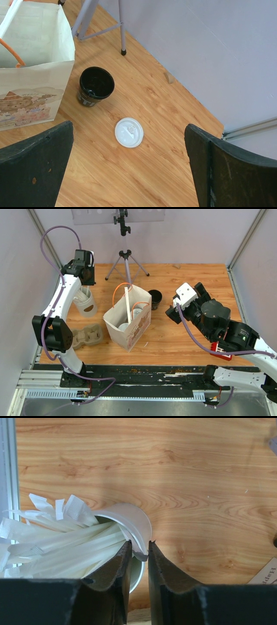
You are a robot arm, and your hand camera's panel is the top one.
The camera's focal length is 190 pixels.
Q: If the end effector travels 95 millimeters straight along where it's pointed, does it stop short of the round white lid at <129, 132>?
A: yes
